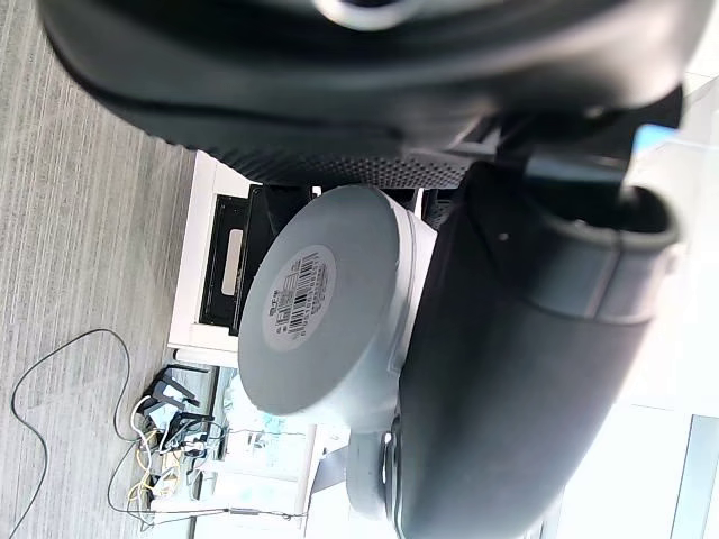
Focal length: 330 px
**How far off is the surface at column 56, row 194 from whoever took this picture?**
I'd say 85.3 cm.

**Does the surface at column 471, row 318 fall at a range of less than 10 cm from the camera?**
yes

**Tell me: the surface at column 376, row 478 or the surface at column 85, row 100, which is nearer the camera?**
It looks like the surface at column 376, row 478 is nearer.

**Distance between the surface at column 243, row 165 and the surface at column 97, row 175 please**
Around 120.7 cm.

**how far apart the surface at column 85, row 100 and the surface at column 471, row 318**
Estimated: 126.1 cm.

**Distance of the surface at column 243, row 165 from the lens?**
8.8 cm or so.

